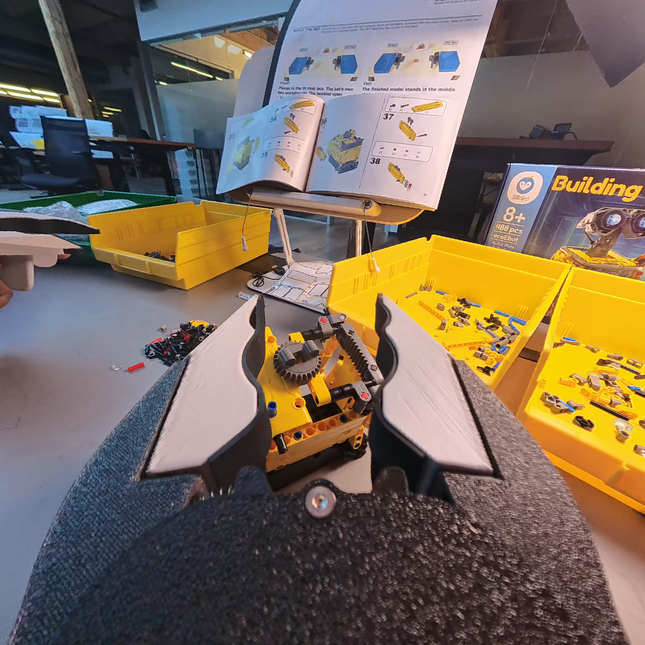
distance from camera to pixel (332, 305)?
Approx. 13.9 inches
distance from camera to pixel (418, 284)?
Approx. 20.5 inches
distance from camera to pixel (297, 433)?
Approx. 6.1 inches
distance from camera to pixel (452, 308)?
Approx. 18.1 inches
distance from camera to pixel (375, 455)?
Approx. 3.2 inches
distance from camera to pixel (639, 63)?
Approx. 13.7 inches
